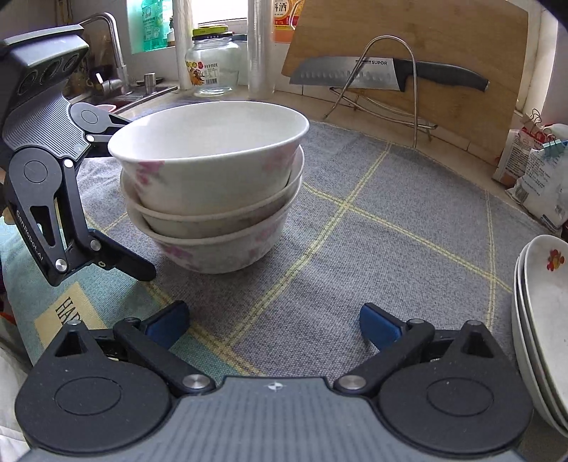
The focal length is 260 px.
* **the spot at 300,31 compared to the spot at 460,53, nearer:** the spot at 460,53
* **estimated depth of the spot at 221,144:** 174 millimetres
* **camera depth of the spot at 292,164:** 129 millimetres
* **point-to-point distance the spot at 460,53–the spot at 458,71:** 43 millimetres
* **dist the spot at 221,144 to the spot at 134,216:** 82 millimetres
